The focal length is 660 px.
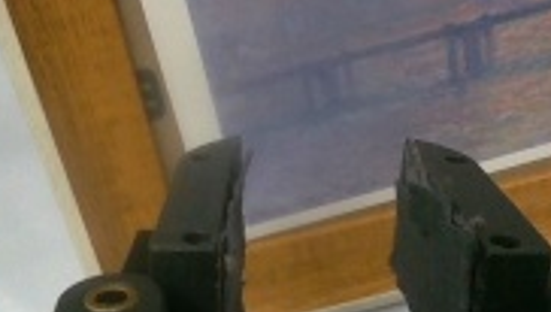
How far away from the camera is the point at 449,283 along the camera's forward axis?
83 mm

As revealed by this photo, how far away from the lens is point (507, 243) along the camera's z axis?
7.7cm

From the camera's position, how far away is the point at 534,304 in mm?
76

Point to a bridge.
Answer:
(473, 49)

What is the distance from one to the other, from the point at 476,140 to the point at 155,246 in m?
0.130

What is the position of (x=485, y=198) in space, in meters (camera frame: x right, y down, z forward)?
(0.027, 0.006, 0.086)

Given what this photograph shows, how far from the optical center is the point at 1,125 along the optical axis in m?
0.275

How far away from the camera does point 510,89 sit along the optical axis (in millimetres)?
178

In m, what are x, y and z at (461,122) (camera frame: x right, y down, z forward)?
(0.050, -0.009, 0.180)

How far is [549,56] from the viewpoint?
17.7cm

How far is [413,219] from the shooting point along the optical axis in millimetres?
96

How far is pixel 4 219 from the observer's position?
243 millimetres
